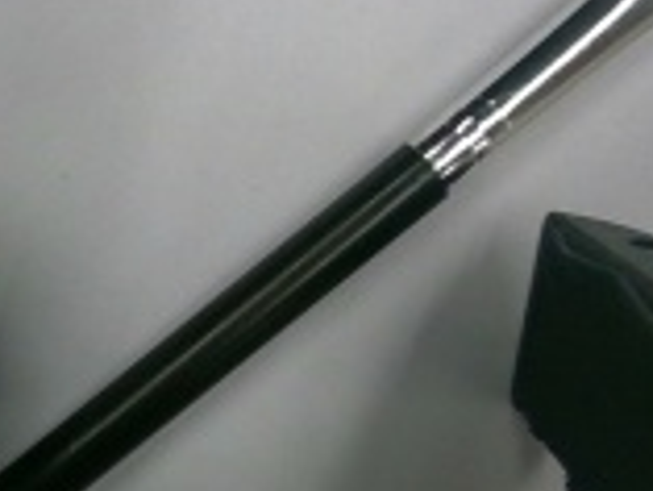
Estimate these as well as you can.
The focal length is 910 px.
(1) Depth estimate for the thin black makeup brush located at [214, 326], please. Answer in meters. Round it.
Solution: 0.10 meters
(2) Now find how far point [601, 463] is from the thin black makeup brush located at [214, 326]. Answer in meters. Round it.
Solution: 0.04 meters
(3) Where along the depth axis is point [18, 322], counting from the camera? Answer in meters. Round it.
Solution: 0.10 meters
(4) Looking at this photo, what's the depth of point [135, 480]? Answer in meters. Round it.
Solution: 0.10 meters
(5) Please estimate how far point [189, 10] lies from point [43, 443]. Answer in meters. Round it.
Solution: 0.05 meters
